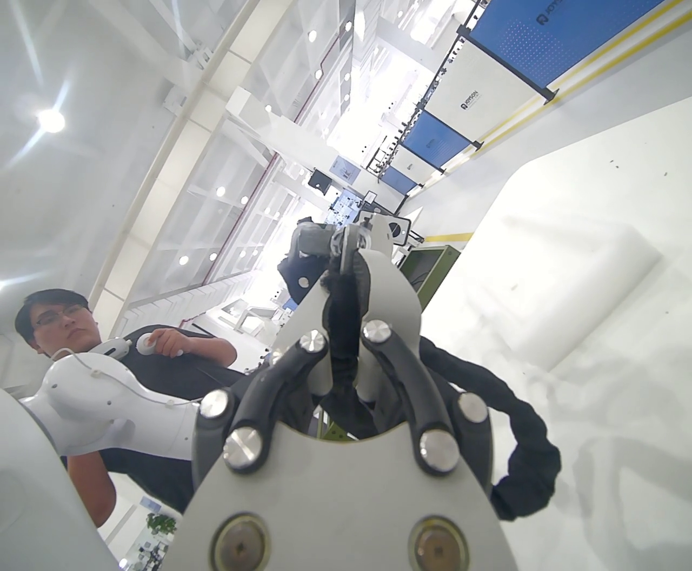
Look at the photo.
* **depth reading for the spot at pixel <604, 155>:** 0.34 metres
* **the spot at pixel <364, 127> camera range:** 6.78 metres
* **the spot at pixel <144, 193> z-depth:** 4.48 metres
* **camera-to-spot at pixel <253, 438> distance:** 0.06 metres
* **farther from lens, the spot at pixel <470, 315> or the spot at pixel <514, 12>:** the spot at pixel <514, 12>
